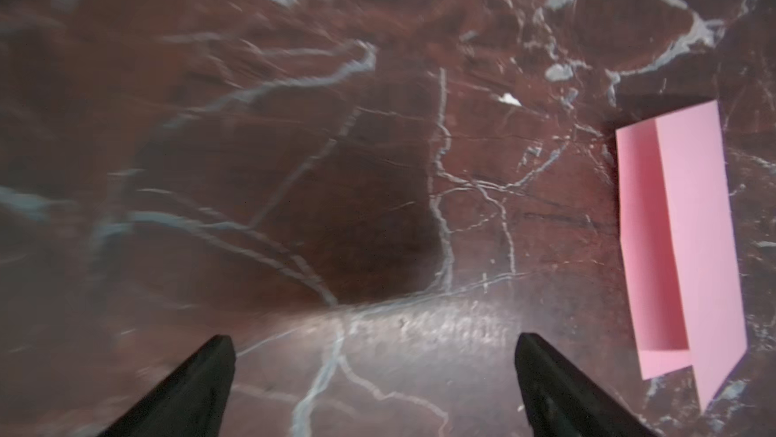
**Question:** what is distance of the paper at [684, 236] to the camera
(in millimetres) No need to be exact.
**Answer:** About 146mm.

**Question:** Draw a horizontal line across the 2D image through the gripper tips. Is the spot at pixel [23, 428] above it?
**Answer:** No.

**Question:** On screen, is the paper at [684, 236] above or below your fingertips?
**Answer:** Above.

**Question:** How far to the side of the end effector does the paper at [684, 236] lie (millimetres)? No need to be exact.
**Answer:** 154mm to the right.

